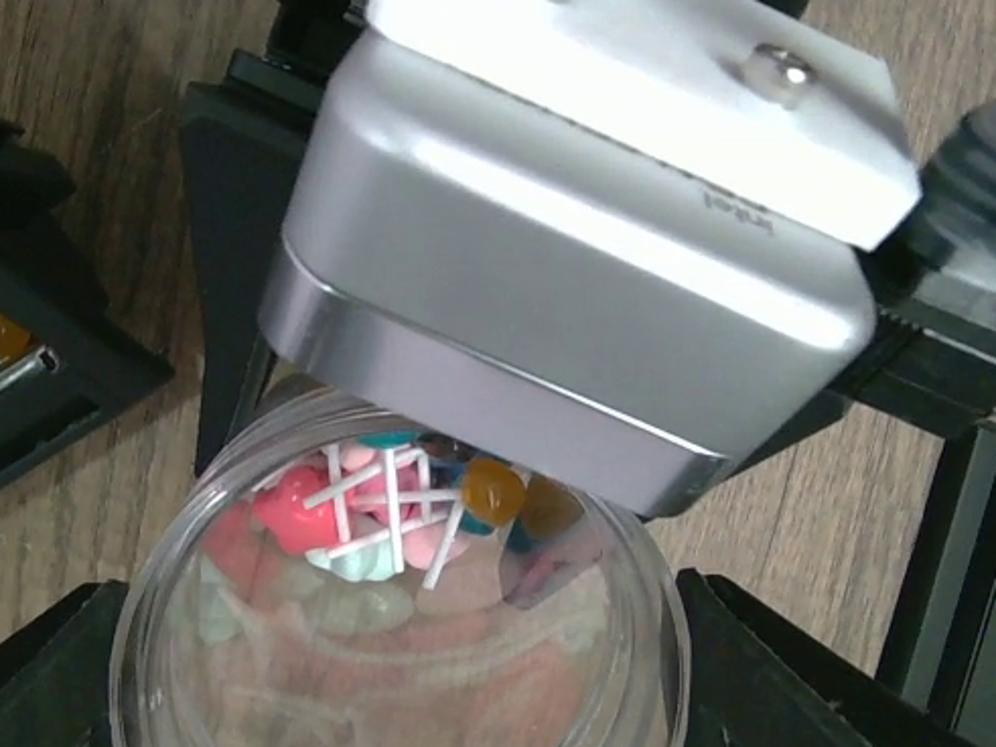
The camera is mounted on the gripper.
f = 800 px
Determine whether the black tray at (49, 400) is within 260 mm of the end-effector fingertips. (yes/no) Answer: Yes
